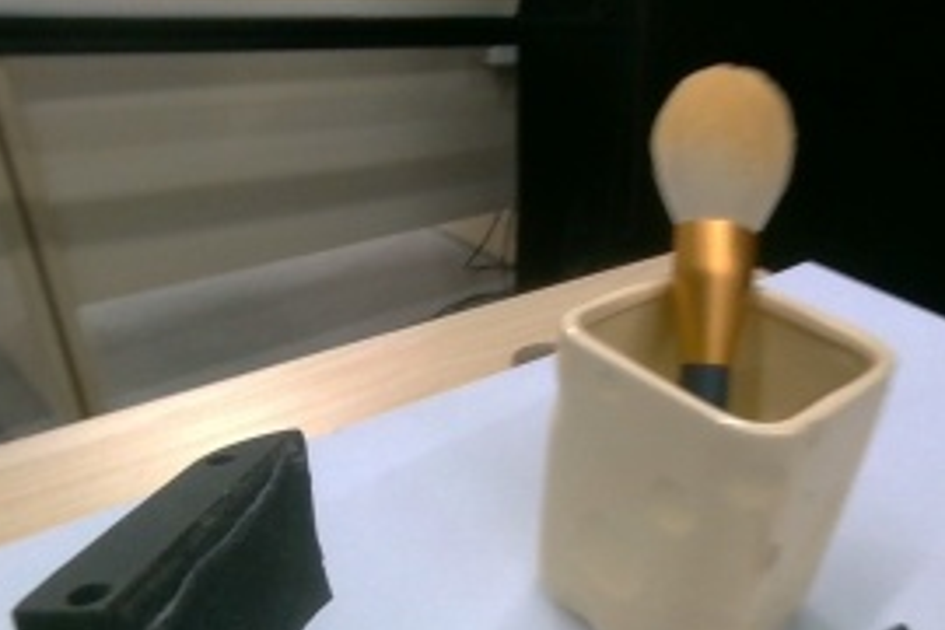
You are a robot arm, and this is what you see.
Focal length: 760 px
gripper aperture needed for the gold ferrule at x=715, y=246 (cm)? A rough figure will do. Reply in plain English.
roughly 2 cm

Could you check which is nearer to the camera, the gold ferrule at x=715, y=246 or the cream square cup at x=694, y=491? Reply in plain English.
The cream square cup sits closer.

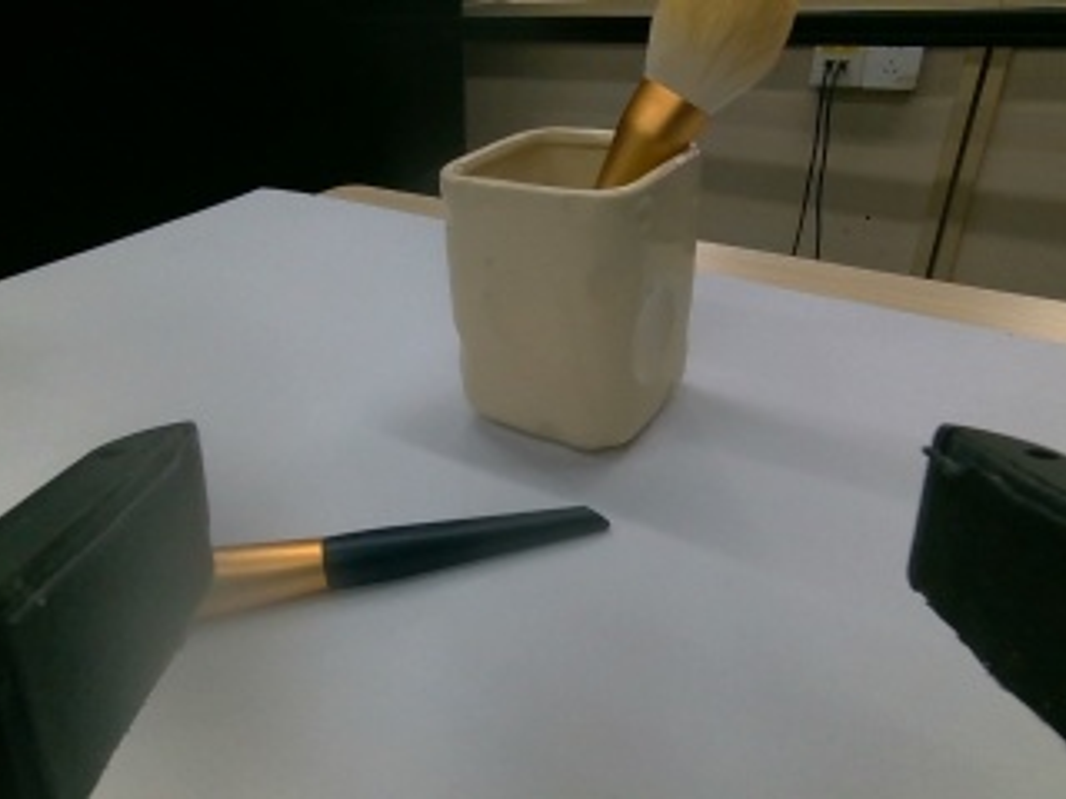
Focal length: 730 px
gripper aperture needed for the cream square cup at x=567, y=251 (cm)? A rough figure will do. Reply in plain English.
roughly 10 cm

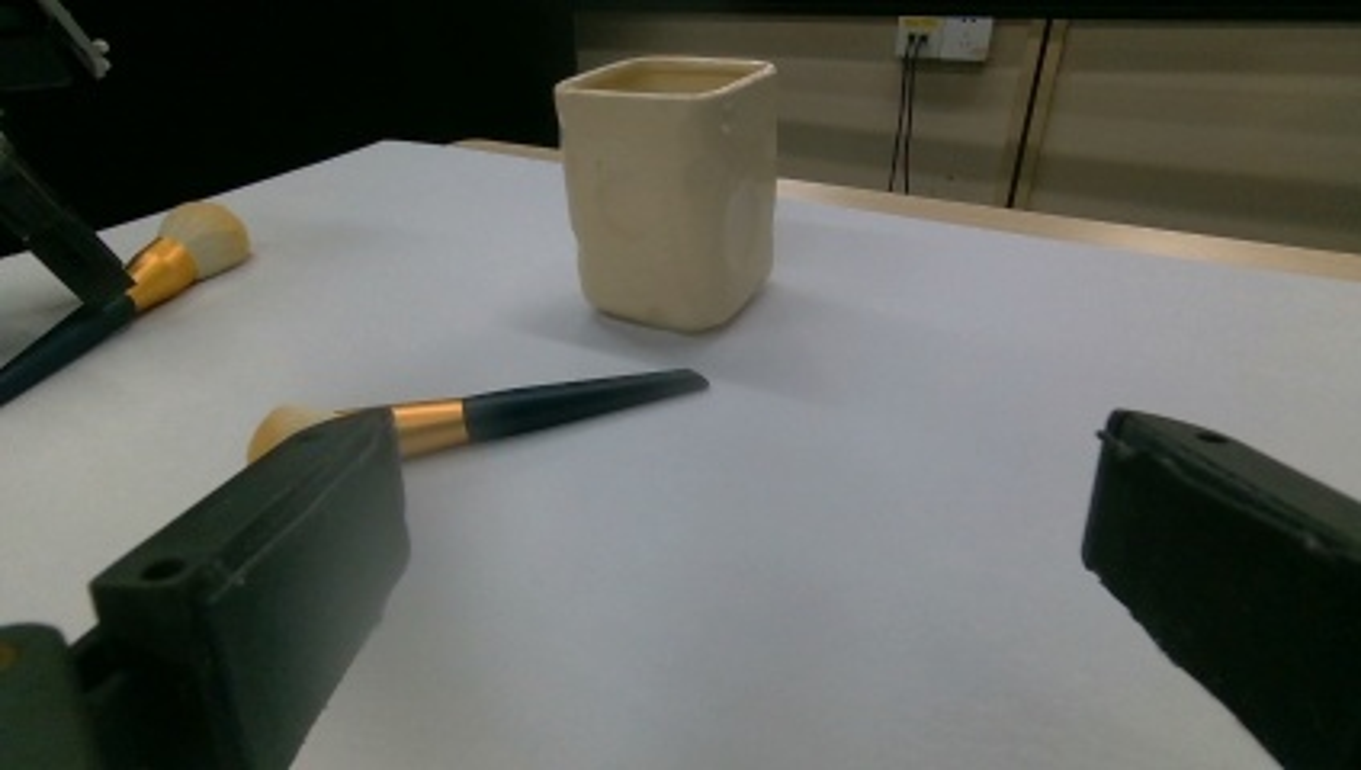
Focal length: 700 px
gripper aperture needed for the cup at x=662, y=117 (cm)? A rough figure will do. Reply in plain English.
roughly 10 cm

